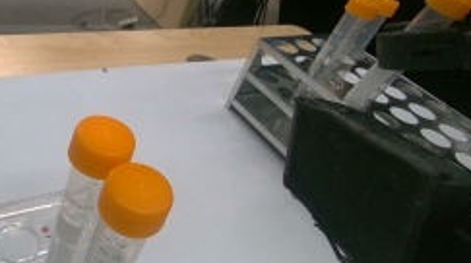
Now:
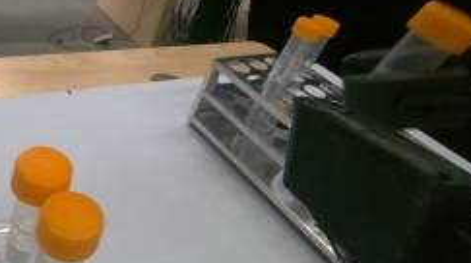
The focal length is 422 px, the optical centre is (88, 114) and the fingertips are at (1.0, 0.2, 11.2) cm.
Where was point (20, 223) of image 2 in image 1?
[74, 196]
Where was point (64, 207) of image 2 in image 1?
[131, 179]
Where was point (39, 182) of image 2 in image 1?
[102, 152]
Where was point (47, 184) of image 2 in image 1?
[110, 155]
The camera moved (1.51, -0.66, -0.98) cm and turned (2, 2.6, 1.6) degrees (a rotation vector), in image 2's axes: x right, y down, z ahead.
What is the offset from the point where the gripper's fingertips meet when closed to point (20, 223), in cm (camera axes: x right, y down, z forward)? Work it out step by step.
Match in image 1: (74, 196)
Lens distortion: small
With the camera's turn undone = (74, 196) rotated by (-2, -2.6, -1.6) degrees = (57, 212)
Shift in x = 57 − 20 = 37 px
Pixels from centre = 57 − 88 = -31 px
Depth = (focal length × move right − pixels from centre × move ahead) / shift = (422 × 1.51 − (-31) × (-0.98)) / 37 = (637.22 − 30.38) / 37 = 606.84 / 37 = 16.4 cm
Right of the camera = (x − centre x) × depth / focal length = (20 − 88) × 16.4 / 422 = -2.6 cm
Down from the camera = (y − centre y) × depth / focal length = (223 − 114) × 16.4 / 422 = 4.2 cm
From the fingertips = (right, down, depth) − fingertips = (-2.6, 4.2, 16.4) − (1.0, 0.2, 11.2) = (-3.6, 4.0, 5.2) cm
If I closed now, would that point be between the fingertips? no
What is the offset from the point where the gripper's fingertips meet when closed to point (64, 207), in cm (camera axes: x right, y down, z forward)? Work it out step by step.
Match in image 1: (131, 179)
Lens distortion: small
With the camera's turn undone = (131, 179) rotated by (-2, -2.6, -1.6) degrees = (114, 193)
Shift in x = 114 − 64 = 50 px
Pixels from centre = 114 − 88 = 26 px
Depth = (focal length × move right − pixels from centre × move ahead) / shift = (422 × 1.51 − 26 × (-0.98)) / 50 = (637.22 − (-25.48)) / 50 = 662.7 / 50 = 13.3 cm
Right of the camera = (x − centre x) × depth / focal length = (64 − 88) × 13.3 / 422 = -0.8 cm
Down from the camera = (y − centre y) × depth / focal length = (207 − 114) × 13.3 / 422 = 2.9 cm
From the fingertips = (right, down, depth) − fingertips = (-0.8, 2.9, 13.3) − (1.0, 0.2, 11.2) = (-1.8, 2.7, 2.1) cm
If I closed now, would that point be between the fingertips? no
